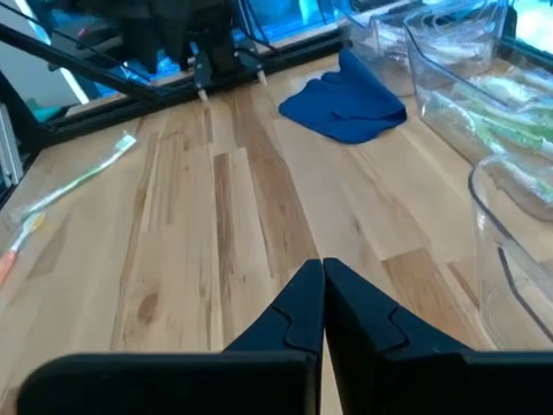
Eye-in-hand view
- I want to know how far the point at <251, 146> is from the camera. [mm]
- 485 mm
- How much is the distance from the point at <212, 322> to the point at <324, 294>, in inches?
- 9.1 in
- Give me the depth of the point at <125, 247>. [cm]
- 39.7 cm
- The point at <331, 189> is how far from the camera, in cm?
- 37.6 cm
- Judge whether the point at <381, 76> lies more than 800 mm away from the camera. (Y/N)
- N
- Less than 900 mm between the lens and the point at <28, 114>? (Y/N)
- Y
